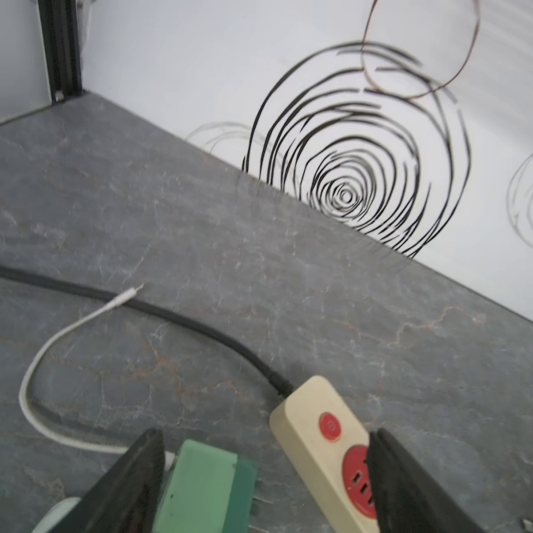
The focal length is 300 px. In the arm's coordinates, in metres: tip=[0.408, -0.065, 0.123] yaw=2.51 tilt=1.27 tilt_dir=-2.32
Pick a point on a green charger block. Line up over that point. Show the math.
Green charger block: pixel (206, 500)
Spot straight below the gripper: (202, 495)
Offset right in the image ≈ 0.003 m
Offset up in the image ≈ -0.003 m
Image right, in the arm's axes = (cos(yaw), sin(yaw)) = (cos(2.51), sin(2.51)) = (-0.807, 0.590)
Image up, in the arm's axes = (-sin(yaw), cos(yaw)) = (-0.590, -0.807)
Move = offset right × image right + offset up × image up = 0.003 × (-0.807, 0.590) + (-0.003) × (-0.590, -0.807) = (-0.001, 0.004) m
Goal = tip + move = (0.408, -0.065) + (-0.001, 0.004) = (0.407, -0.061) m
Distance to move = √((-0.001)² + 0.004²) = 0.004 m
Lined up already (within 0.02 m)? 0.004 < 0.02, so yes
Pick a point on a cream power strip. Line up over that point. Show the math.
Cream power strip: pixel (319, 431)
Spot straight below the gripper: (202, 495)
Offset right in the image ≈ 0.072 m
Offset up in the image ≈ 0.035 m
Image right, in the arm's axes = (cos(yaw), sin(yaw)) = (cos(2.51), sin(2.51)) = (-0.807, 0.590)
Image up, in the arm's axes = (-sin(yaw), cos(yaw)) = (-0.590, -0.807)
Move = offset right × image right + offset up × image up = 0.072 × (-0.807, 0.590) + 0.035 × (-0.590, -0.807) = (-0.079, 0.014) m
Goal = tip + move = (0.408, -0.065) + (-0.079, 0.014) = (0.329, -0.051) m
Distance to move = √((-0.079)² + 0.014²) = 0.080 m
Lined up already (within 0.02 m)? 0.080 ≥ 0.02, so no
